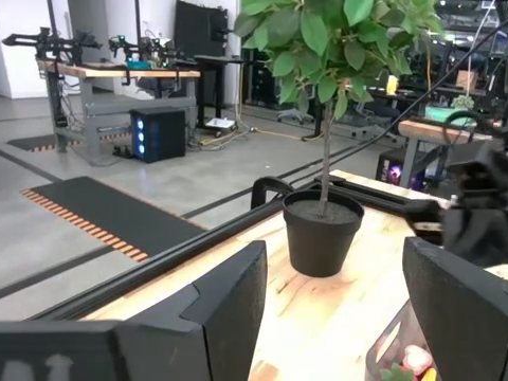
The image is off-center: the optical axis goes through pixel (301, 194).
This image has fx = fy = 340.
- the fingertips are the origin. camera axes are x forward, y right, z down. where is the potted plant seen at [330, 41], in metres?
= (0.250, 0.020, -0.179)
